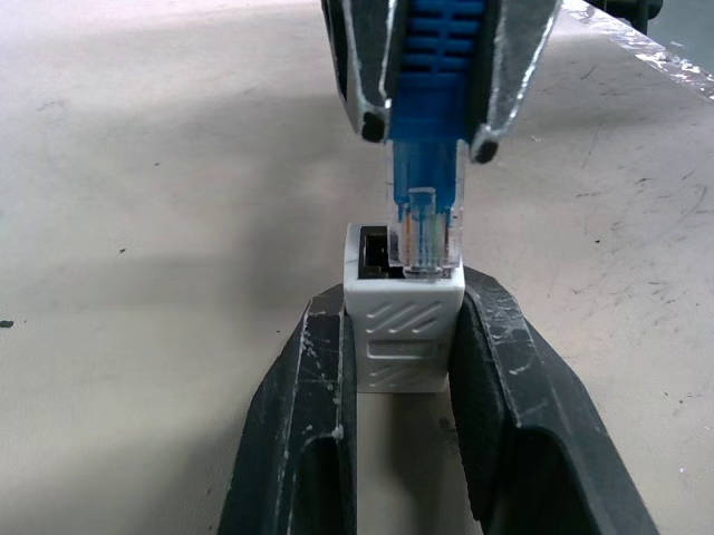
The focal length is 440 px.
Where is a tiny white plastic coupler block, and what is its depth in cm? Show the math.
Location: (403, 317)
Opposite edges: (346, 308), (460, 308)
Size in pixels = 460 - 346 = 114 px
Real size ≈ 2.0 cm
Distance from the camera = focal length · real size / size in pixels = 440 · 2.0 / 114 = 7.7 cm
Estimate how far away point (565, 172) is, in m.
0.14
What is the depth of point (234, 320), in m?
0.10
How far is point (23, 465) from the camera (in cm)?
8.3
